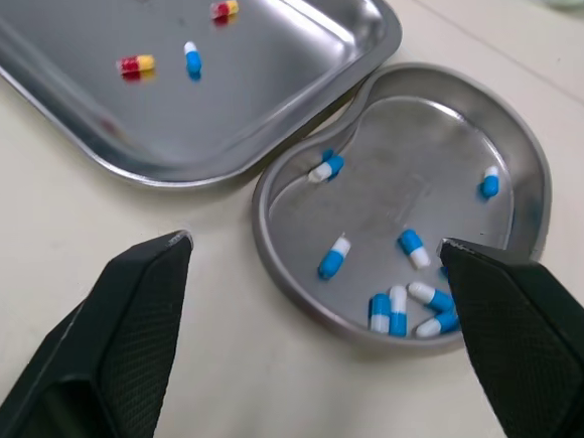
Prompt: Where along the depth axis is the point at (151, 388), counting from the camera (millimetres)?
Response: 71 millimetres

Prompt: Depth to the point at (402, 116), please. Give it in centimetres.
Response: 23.7 centimetres

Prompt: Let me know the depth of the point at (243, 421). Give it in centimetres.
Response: 14.0 centimetres

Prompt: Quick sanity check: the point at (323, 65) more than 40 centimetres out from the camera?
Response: No

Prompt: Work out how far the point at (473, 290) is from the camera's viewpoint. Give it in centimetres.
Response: 8.6 centimetres

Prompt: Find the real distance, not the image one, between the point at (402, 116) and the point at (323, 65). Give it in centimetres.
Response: 5.8 centimetres

